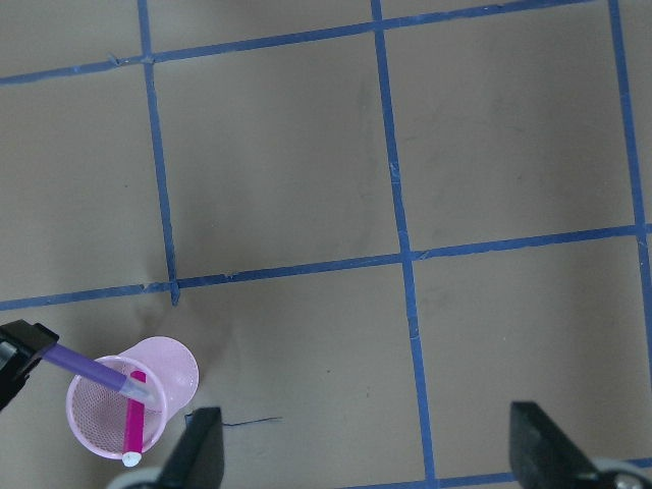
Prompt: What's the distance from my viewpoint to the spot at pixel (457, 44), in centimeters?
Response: 48.3 cm.

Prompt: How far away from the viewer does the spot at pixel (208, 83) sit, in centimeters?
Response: 49.7 cm.

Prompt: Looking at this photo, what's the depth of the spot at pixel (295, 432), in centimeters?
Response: 50.1 cm.

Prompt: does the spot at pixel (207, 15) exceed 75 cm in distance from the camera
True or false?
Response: False.

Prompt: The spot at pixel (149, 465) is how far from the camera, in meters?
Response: 0.512 m.

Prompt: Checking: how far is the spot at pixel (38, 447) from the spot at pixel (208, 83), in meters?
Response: 0.438 m.

